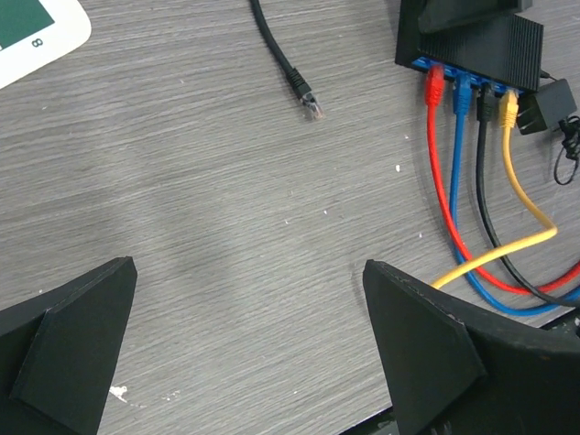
What's the distance to the blue plug seen at 461,87 from the camera position? Roughly is fine.
358 millimetres
What's the distance to the black plug seen at 486,97 from the camera position? Roughly is fine.
373 millimetres
What's the distance to the red plug seen at 435,85 from the camera position? Roughly is fine.
347 millimetres
What's the distance to the yellow plug seen at 510,106 from the camera position? Roughly is fine.
380 millimetres
What's the distance to the surface at 173,41 from the camera position? Roughly is fine.
276 millimetres
What's the distance to the surface at 435,370 from the camera position? Roughly is fine.
95 millimetres
Tell me whether the surface at 201,398 is closer to the camera than the surface at 566,74.
yes
